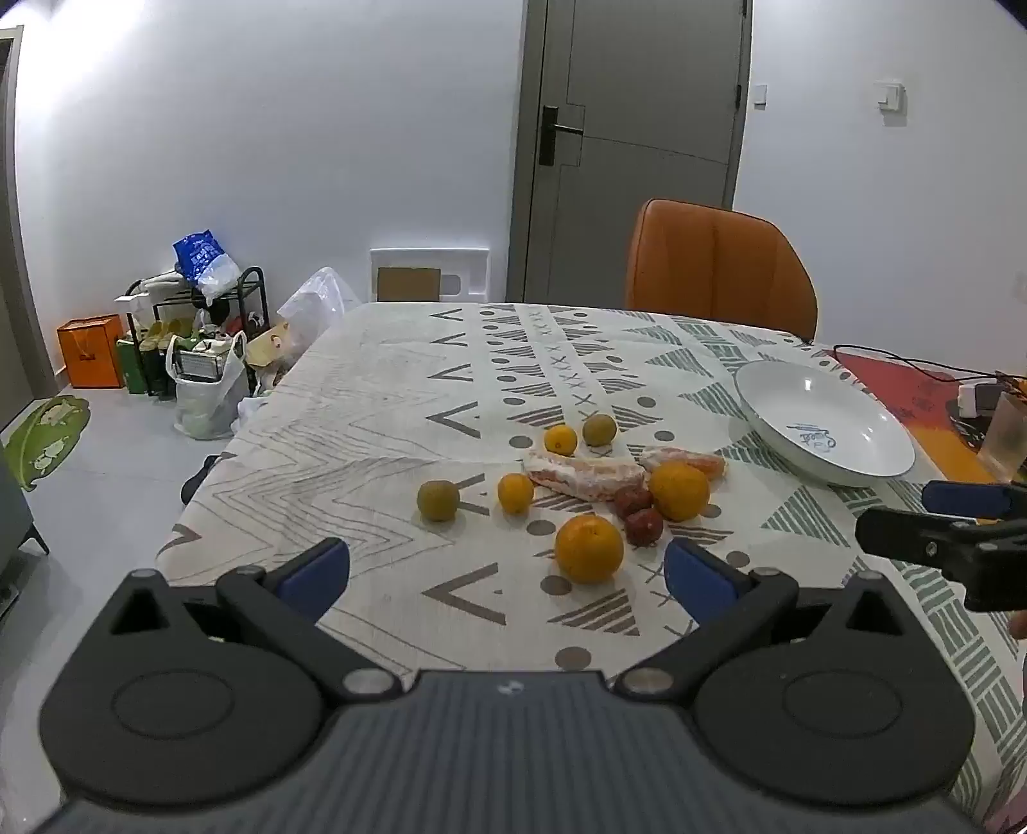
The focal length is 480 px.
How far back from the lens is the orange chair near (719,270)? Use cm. Around 88.4cm
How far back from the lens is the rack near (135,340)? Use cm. Around 155.5cm
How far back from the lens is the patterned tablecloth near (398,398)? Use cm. Around 40.5cm
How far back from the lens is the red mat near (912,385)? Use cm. Around 57.8cm
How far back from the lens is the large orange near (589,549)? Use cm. Around 24.6cm
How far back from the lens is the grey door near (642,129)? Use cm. Around 147.3cm
